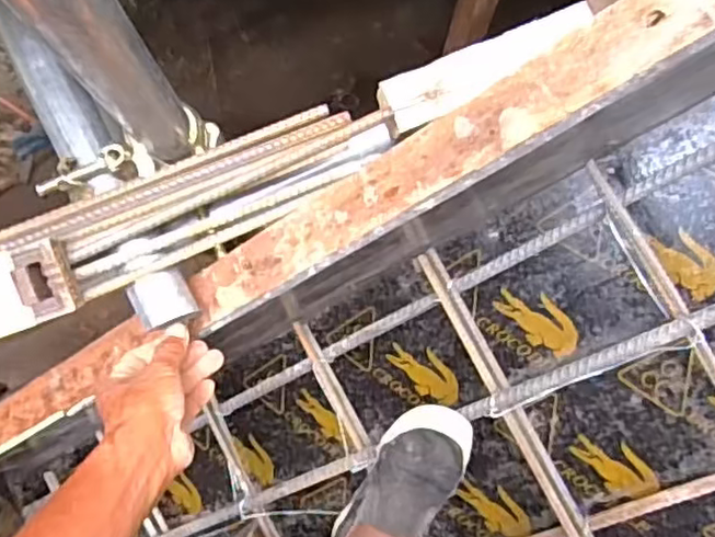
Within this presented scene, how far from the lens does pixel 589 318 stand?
0.82 m

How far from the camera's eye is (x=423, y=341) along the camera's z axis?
923 millimetres

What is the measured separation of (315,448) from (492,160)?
0.66 metres

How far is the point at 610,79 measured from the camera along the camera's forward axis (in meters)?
0.45

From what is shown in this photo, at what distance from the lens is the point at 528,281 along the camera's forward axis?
847mm

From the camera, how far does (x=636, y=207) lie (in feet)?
2.53

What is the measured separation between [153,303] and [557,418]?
521 millimetres

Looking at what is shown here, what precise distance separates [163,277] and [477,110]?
0.946ft

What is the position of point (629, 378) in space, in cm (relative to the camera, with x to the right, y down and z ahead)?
(31.5, 12.7, 81.2)

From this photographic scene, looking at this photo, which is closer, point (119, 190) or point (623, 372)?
point (119, 190)

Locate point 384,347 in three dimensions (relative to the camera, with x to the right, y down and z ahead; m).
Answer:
(0.038, 0.108, 0.961)

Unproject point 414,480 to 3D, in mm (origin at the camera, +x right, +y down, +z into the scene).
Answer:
(64, 237, 789)

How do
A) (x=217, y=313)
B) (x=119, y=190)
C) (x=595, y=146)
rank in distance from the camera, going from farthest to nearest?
1. (x=595, y=146)
2. (x=217, y=313)
3. (x=119, y=190)

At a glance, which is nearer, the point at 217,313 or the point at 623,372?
the point at 217,313

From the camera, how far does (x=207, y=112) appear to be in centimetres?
231.7

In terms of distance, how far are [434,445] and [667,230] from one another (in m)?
0.35

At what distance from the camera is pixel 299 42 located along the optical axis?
2230 mm

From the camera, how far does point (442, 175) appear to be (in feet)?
1.67

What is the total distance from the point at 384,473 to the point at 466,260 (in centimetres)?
27.9

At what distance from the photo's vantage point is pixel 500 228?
85.5cm

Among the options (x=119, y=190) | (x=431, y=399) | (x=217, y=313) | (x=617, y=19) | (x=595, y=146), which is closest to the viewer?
(x=617, y=19)

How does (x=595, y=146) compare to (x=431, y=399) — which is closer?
(x=595, y=146)

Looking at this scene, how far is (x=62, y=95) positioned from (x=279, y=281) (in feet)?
0.77
